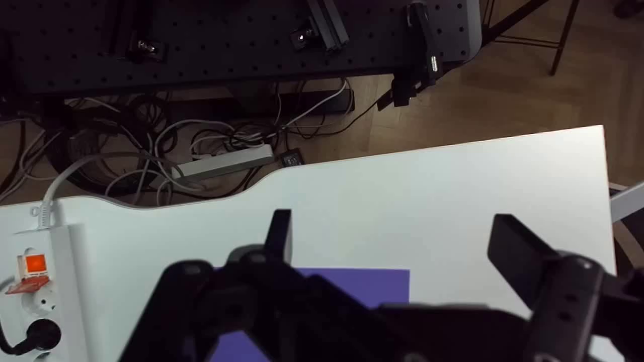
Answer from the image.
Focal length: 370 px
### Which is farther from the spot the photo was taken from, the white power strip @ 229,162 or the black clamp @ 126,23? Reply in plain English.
The white power strip sits farther back.

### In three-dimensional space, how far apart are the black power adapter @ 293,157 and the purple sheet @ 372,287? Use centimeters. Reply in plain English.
Just about 73.7 cm.

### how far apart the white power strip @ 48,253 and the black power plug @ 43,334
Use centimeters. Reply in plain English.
My estimate is 9.6 cm.

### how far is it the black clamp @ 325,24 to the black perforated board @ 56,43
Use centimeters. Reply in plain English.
It's about 34.4 cm.

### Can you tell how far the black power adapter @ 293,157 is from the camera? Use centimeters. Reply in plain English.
It's 120.0 cm away.

